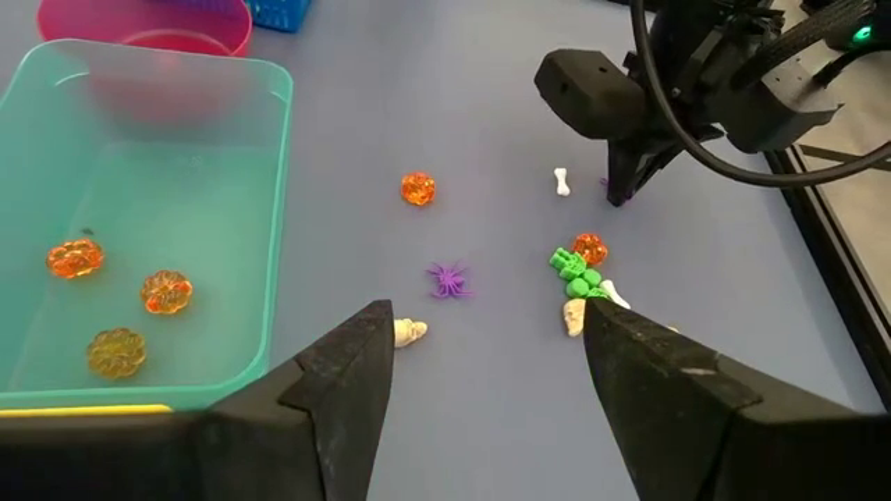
Query: TCP to the translucent teal plastic bin at pixel (144, 131), side/vertical/depth components (millimeters)?
Result: left by 201, up by 25, forward by 197
Query: how much left or right till im lined up with the purple spider at pixel (450, 280)
I need it in millimeters.
Result: left by 7
Query: Distance of the small white trinket at pixel (409, 329) from the gripper fingertips (millimeters)? Leave out the unit.
Result: 147
Query: How far must you still advance to be level with the purple spider at pixel (450, 280) (millimeters)? Leave out the unit.
Result: 161
